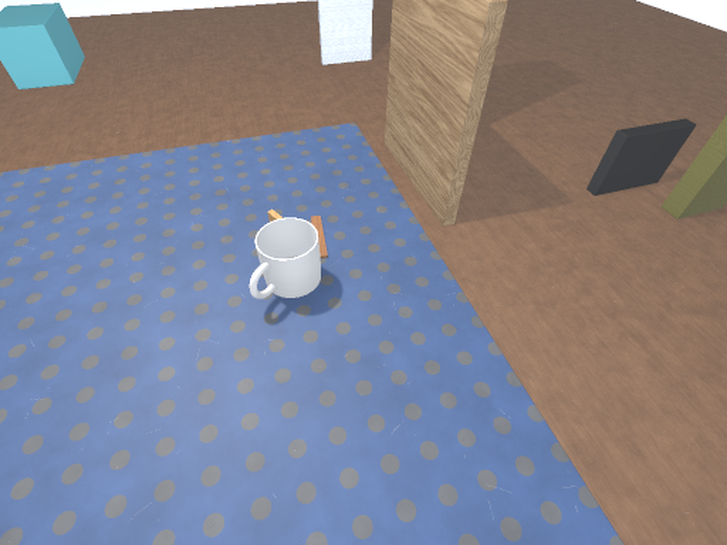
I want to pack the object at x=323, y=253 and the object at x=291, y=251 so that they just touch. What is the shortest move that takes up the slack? about 0.4 inches
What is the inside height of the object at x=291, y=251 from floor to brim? about 3.0 inches
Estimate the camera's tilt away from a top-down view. about 42 degrees
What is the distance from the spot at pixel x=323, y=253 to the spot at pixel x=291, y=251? about 2.0 inches
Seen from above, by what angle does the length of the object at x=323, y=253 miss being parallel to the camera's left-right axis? about 79 degrees
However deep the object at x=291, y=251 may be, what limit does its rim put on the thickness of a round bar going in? about 3.2 inches
